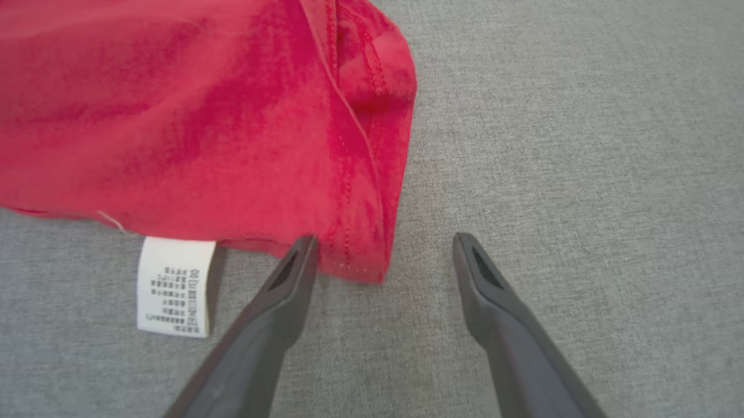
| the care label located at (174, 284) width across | 2.6 cm |
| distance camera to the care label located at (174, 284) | 11.5 cm |
